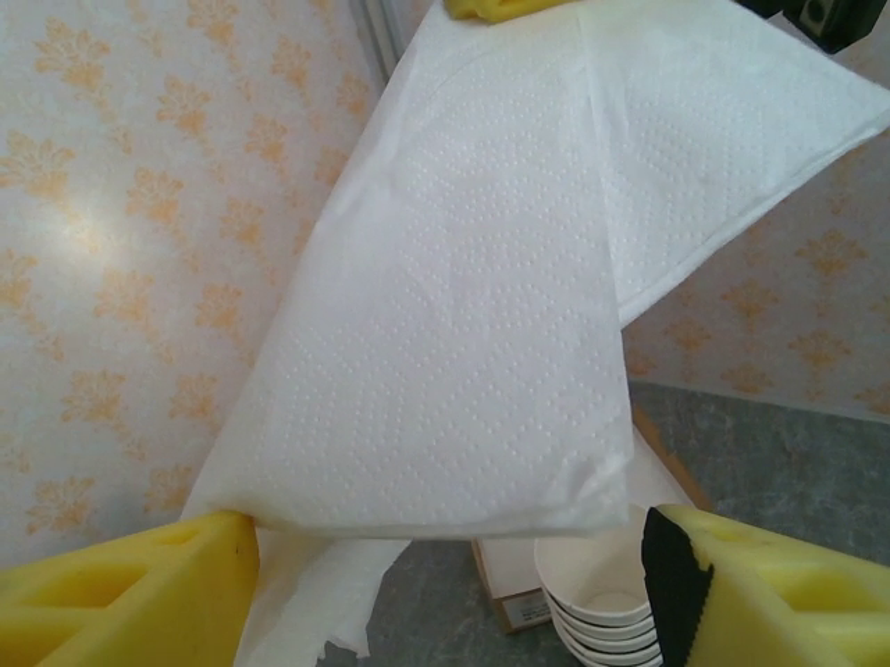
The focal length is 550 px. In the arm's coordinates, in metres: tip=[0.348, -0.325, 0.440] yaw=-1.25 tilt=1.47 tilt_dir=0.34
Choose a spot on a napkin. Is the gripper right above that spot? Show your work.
Napkin: pixel (473, 320)
Going straight down, the gripper lands at: (445, 537)
Gap right in the image ≈ 0.014 m
Gap up in the image ≈ 0.013 m
Image right, in the arm's axes = (cos(yaw), sin(yaw)) = (cos(-1.25), sin(-1.25)) = (0.315, -0.949)
Image up, in the arm's axes = (-sin(yaw), cos(yaw)) = (0.949, 0.315)
Move = gap right × image right + gap up × image up = 0.014 × (0.315, -0.949) + 0.013 × (0.949, 0.315) = (0.017, -0.009) m
Target = tip + move = (0.348, -0.325) + (0.017, -0.009) = (0.365, -0.334) m
Distance to move = √(0.017² + (-0.009)²) = 0.019 m
Lined up (within 0.02 m)? 0.019 < 0.02, so yes
